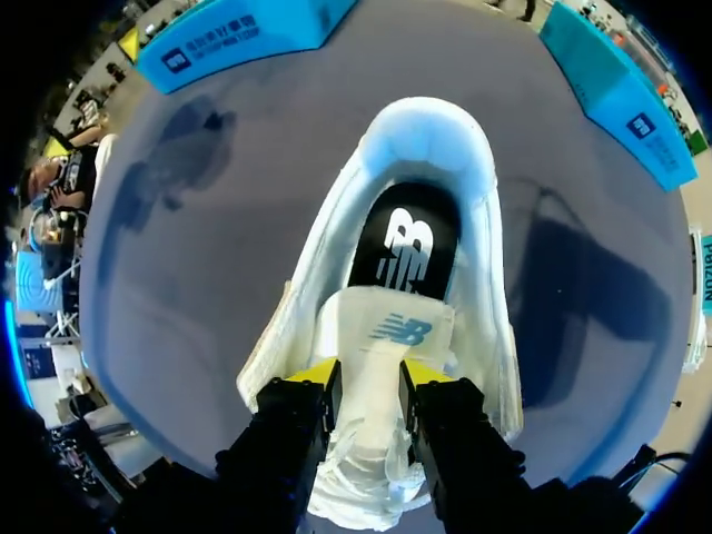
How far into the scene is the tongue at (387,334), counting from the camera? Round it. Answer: Somewhere near 4 in.
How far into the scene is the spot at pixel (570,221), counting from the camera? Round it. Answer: Somewhere near 7 in.
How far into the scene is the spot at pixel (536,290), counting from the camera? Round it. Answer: Somewhere near 7 in.
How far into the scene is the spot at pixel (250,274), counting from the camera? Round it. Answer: Somewhere near 7 in.
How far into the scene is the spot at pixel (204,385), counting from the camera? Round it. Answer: Somewhere near 7 in.
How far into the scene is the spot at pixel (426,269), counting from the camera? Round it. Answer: Somewhere near 5 in.
